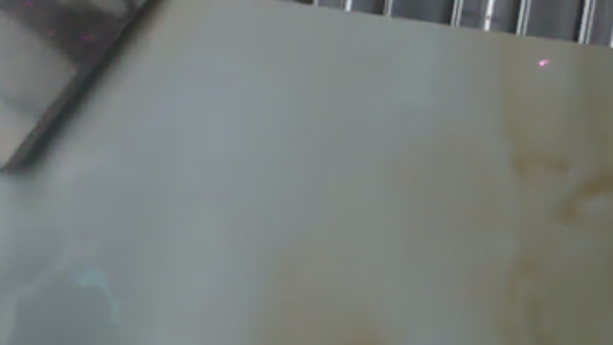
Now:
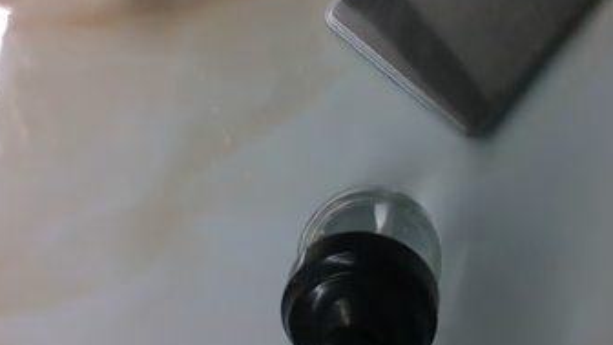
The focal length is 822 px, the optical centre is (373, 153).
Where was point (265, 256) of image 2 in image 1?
out of view
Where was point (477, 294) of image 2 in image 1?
out of view
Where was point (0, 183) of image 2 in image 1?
out of view
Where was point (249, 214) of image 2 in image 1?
out of view
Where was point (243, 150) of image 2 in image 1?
out of view
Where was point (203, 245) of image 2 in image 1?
out of view
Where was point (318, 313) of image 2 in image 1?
out of view
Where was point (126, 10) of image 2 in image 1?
out of view
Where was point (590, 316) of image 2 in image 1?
out of view
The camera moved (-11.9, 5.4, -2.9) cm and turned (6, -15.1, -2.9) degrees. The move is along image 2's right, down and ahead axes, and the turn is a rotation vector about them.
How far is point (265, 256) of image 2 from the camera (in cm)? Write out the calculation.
Same point in image 1: out of view, so can't triangulate
Depth ~ 44.3 cm
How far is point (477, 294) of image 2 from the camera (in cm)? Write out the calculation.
Same point in image 1: out of view, so can't triangulate
Depth ~ 44.2 cm
